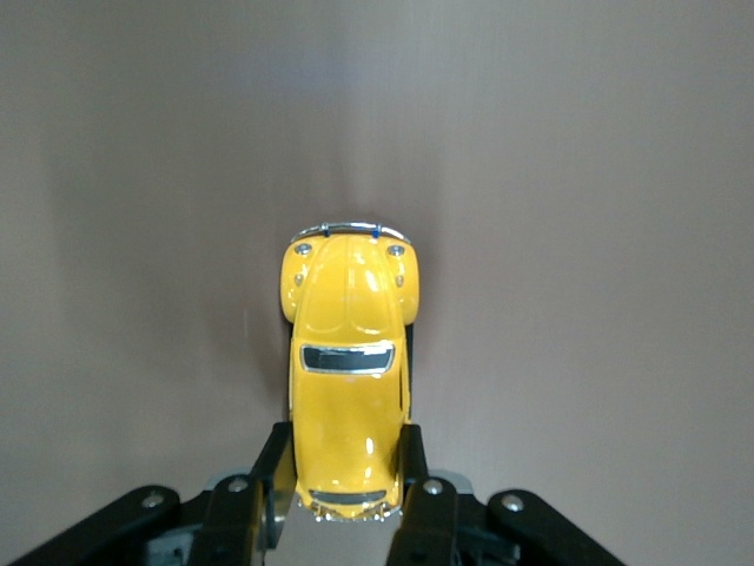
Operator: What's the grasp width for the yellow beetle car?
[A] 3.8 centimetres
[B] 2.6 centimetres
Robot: [A]
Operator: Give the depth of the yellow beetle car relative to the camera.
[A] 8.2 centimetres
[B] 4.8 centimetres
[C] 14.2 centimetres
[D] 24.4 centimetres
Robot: [C]
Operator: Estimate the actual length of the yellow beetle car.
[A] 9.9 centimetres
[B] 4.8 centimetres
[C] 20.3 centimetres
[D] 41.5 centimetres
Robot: [A]
